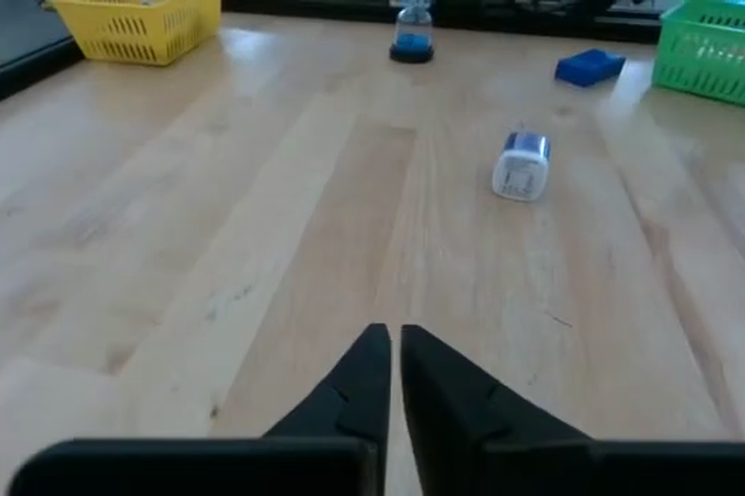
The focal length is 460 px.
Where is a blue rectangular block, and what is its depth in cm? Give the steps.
Location: (595, 64)
Endpoints: (557, 79), (620, 57)
Size in pixels = √((620 - 557)² + (79 - 57)²) = 67 px
True size ≈ 6.6 cm
Depth = focal length · true size / size in pixels = 460 · 6.6 / 67 = 45.3 cm
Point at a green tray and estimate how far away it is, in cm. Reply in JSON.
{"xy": [728, 47], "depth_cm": 37.8}
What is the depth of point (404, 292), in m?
0.223
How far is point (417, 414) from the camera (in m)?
0.087
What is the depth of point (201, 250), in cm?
24.5
